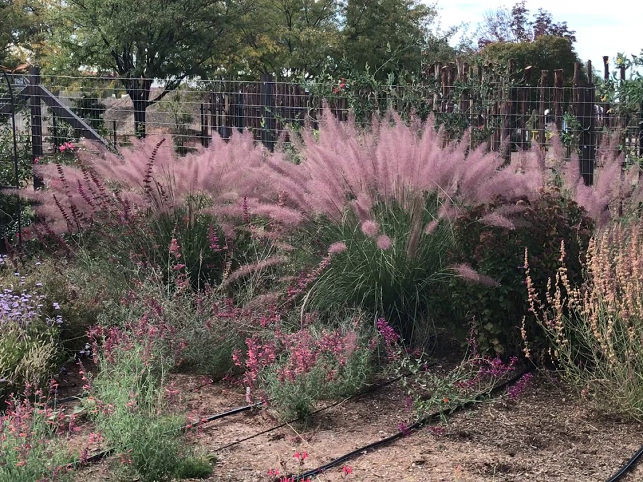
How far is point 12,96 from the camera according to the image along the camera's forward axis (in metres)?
7.70

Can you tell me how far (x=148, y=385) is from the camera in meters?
4.13

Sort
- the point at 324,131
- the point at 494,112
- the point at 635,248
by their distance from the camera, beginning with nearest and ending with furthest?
the point at 635,248, the point at 324,131, the point at 494,112

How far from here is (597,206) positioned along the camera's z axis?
16.6ft

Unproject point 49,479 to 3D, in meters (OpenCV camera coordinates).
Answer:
(-1.00, 0.87, 3.09)

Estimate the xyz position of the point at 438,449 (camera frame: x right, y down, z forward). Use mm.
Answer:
(515, 919, 3713)

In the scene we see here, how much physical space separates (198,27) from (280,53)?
6.06m

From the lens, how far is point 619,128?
7.18m

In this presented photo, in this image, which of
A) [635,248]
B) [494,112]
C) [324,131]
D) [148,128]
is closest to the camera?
[635,248]

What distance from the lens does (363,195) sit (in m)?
4.93

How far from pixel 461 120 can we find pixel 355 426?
479cm

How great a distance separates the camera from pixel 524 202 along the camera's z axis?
4703 millimetres

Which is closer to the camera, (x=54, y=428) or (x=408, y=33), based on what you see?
(x=54, y=428)

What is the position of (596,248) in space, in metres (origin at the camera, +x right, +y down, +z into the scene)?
(1.43, 0.04, 4.40)

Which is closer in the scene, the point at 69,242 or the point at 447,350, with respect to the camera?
the point at 447,350

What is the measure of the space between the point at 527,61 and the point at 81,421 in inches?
1131

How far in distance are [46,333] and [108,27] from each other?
22.2 m

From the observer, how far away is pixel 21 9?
3560 centimetres

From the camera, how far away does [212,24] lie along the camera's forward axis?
27.2 meters

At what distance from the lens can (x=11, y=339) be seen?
4595 millimetres

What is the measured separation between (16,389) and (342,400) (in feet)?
5.55

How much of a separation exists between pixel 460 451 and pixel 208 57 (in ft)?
85.5

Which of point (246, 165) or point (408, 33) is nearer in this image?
point (246, 165)
